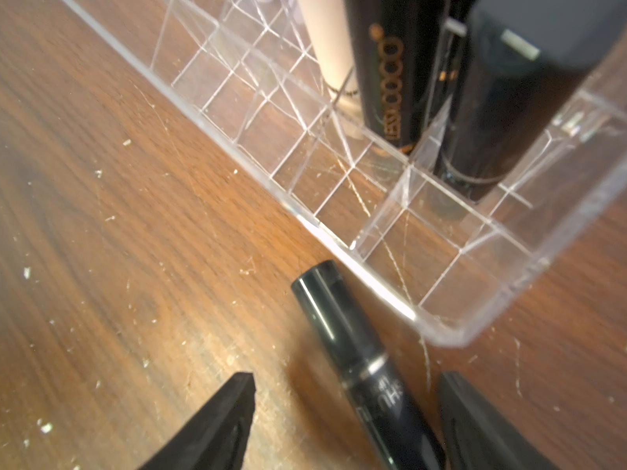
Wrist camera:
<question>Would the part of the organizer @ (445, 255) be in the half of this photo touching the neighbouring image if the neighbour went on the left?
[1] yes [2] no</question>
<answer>2</answer>
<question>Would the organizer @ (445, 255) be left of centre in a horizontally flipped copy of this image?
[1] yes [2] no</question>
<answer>1</answer>
